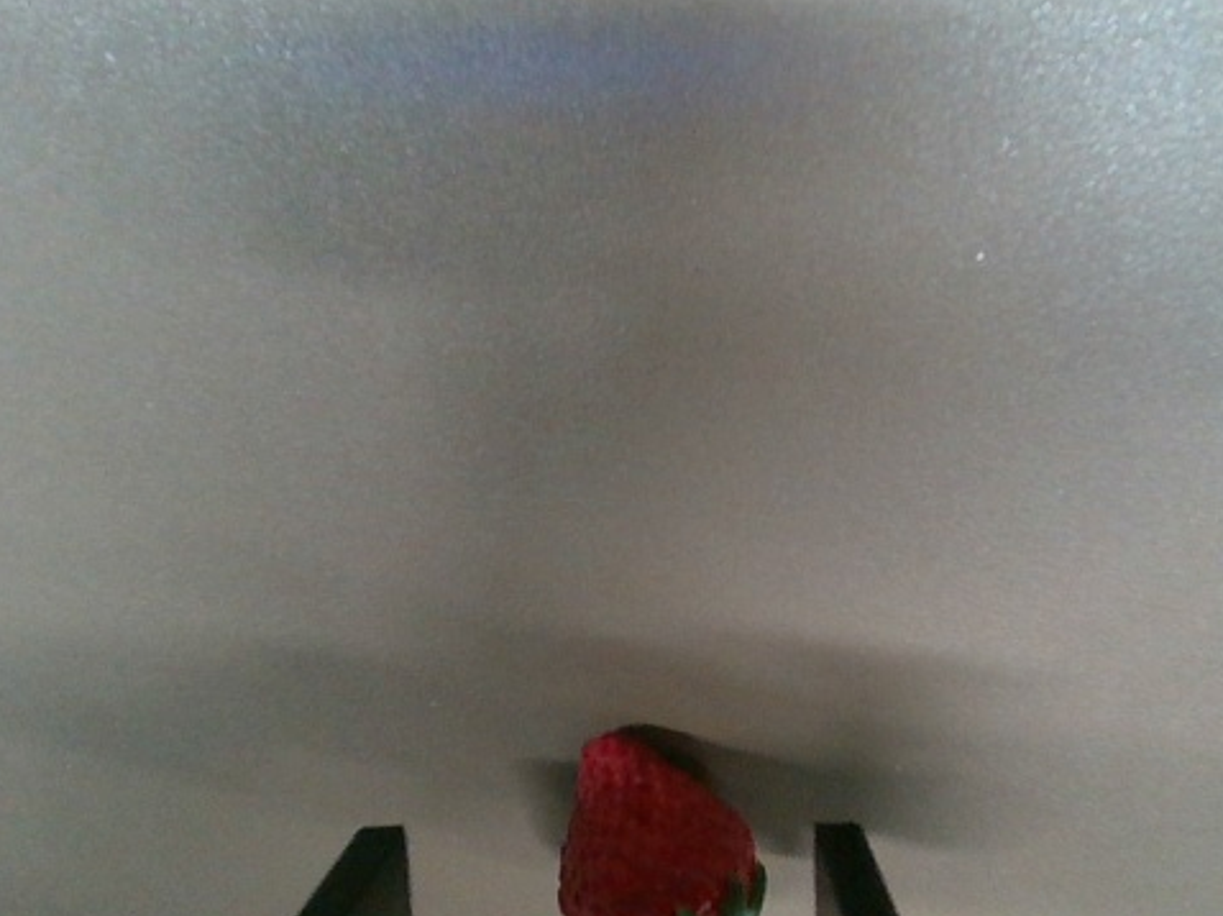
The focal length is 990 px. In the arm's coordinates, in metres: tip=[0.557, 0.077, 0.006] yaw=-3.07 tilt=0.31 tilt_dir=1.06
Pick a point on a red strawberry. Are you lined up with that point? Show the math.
Red strawberry: pixel (661, 884)
Going straight down, the gripper lands at: (611, 865)
Gap right in the image ≈ 0.010 m
Gap up in the image ≈ 0.006 m
Image right, in the arm's axes = (cos(yaw), sin(yaw)) = (cos(-3.07), sin(-3.07)) = (-0.997, -0.072)
Image up, in the arm's axes = (-sin(yaw), cos(yaw)) = (0.072, -0.997)
Move = gap right × image right + gap up × image up = 0.010 × (-0.997, -0.072) + 0.006 × (0.072, -0.997) = (-0.010, -0.007) m
Goal = tip + move = (0.557, 0.077) + (-0.010, -0.007) = (0.547, 0.070) m
Distance to move = √((-0.010)² + (-0.007)²) = 0.012 m
Lined up (within 0.02 m)? 0.012 < 0.02, so yes
